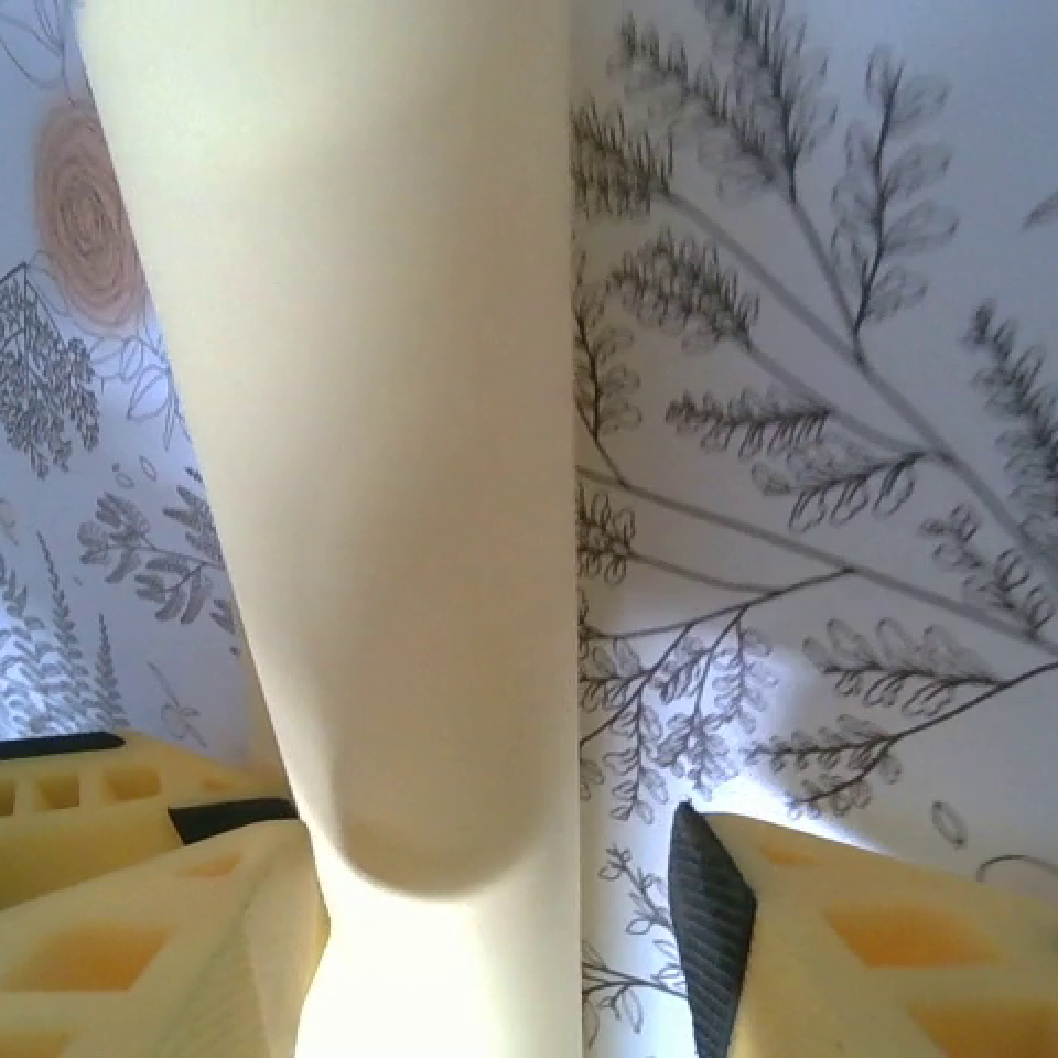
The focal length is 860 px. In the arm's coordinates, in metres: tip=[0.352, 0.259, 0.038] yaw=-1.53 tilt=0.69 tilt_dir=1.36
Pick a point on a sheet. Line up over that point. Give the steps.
Sheet: at (373, 441)
Where the gripper would land: (539, 823)
Offset right in the image ≈ -0.008 m
Offset up in the image ≈ 0.045 m
Image right, in the arm's axes = (cos(yaw), sin(yaw)) = (cos(-1.53), sin(-1.53)) = (0.041, -0.999)
Image up, in the arm's axes = (-sin(yaw), cos(yaw)) = (0.999, 0.041)
Move = offset right × image right + offset up × image up = -0.008 × (0.041, -0.999) + 0.045 × (0.999, 0.041) = (0.045, 0.010) m
New position = tip + move = (0.352, 0.259) + (0.045, 0.010) = (0.397, 0.269) m
Length of the move = √(0.045² + 0.010²) = 0.046 m
Lined up to begin with (within 0.02 m)? 0.046 ≥ 0.02, so no
